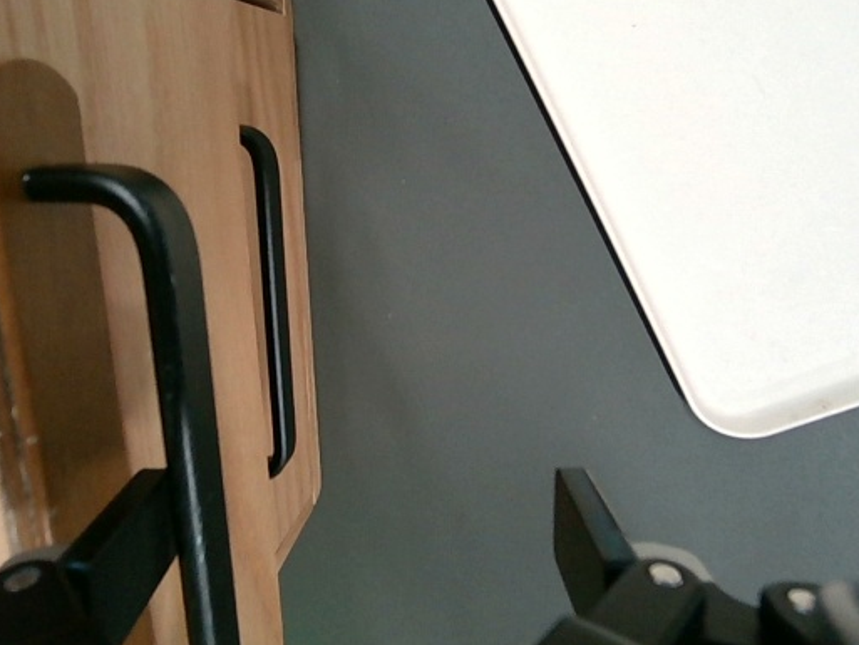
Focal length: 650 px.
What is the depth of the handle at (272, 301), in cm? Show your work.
Actual span ~ 15.7 cm
Endpoints: (258, 131), (286, 464)
Apparent span = sqrt((286 - 258)**2 + (464 - 131)**2) = 334 px
Distance = focal length * actual span / apparent span = 650 * 15.7 / 334 = 30.6 cm
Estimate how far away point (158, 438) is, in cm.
18.9
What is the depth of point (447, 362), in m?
0.422
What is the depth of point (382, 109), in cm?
39.1
